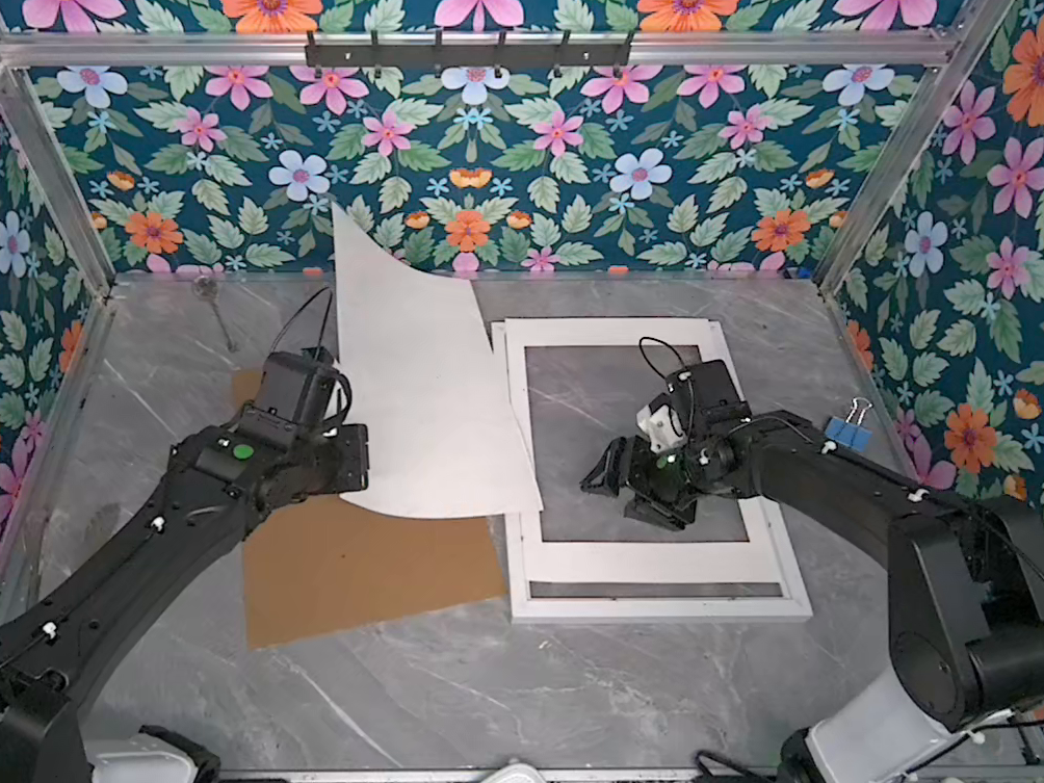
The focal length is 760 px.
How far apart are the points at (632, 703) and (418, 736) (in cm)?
23.4
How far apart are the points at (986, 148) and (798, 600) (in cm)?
59.5
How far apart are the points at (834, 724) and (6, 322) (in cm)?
104.1
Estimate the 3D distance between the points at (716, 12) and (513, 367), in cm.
51.7
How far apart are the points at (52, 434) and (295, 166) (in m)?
0.518
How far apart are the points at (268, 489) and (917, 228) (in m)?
0.971
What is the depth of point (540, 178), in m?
1.123
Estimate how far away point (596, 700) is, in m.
0.827
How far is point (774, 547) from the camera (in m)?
0.914
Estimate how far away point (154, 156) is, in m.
1.086
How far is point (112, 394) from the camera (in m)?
1.091
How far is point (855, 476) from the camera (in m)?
0.570
